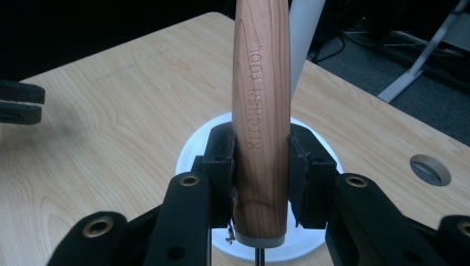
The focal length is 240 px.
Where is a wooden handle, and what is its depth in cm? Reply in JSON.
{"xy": [262, 52], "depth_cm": 8.7}
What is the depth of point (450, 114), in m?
1.27
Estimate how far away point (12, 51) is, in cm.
94.8
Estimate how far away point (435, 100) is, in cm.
133.6
